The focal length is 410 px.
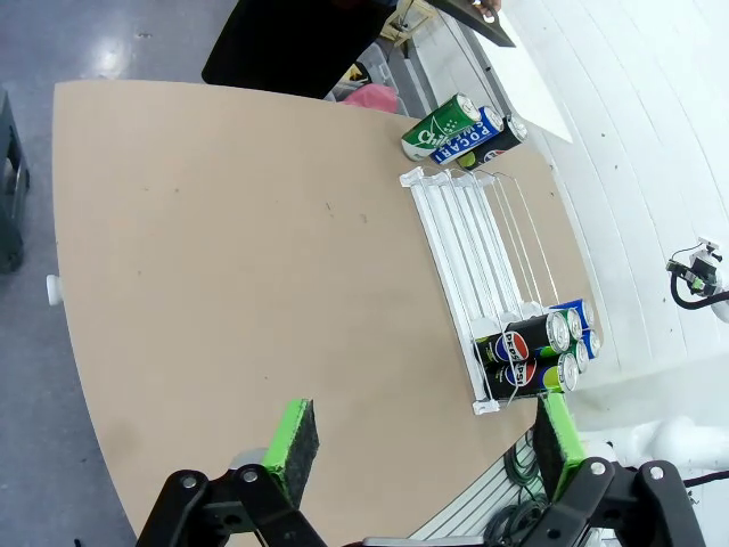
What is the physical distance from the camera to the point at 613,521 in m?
0.08

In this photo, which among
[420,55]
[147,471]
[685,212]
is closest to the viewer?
[147,471]

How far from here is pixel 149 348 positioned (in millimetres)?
327

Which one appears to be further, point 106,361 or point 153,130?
point 153,130

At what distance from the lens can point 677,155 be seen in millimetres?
1437

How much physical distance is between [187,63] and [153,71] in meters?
0.17

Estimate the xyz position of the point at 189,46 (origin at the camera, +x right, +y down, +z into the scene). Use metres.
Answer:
(-0.746, -0.993, 1.467)

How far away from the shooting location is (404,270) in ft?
1.85

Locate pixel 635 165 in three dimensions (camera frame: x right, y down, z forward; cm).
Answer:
(128.4, -52.9, 160.6)

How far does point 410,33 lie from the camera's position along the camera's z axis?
2205mm

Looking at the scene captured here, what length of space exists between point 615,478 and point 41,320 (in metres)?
1.27

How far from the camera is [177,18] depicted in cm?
145.2

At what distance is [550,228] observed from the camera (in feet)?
3.17

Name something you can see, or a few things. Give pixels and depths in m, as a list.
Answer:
- rack (478, 239): 0.701 m

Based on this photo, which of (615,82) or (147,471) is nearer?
(147,471)

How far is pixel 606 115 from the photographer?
5.417 ft

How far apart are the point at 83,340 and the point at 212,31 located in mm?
1796

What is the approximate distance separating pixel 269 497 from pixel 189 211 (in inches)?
14.00
